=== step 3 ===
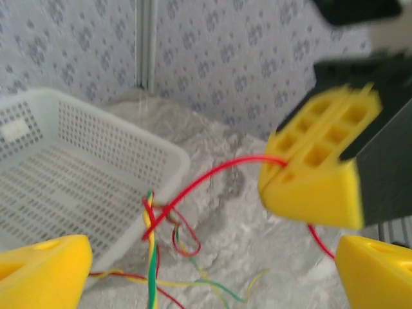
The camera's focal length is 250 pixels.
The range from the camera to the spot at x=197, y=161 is 22 in.
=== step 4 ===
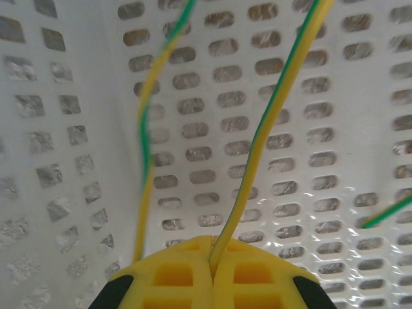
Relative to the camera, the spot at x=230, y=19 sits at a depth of 4 in.
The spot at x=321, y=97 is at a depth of 3 in.
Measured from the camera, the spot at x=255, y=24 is 4 in away.
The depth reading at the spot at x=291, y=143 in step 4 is 4 in.
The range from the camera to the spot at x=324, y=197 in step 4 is 4 in.
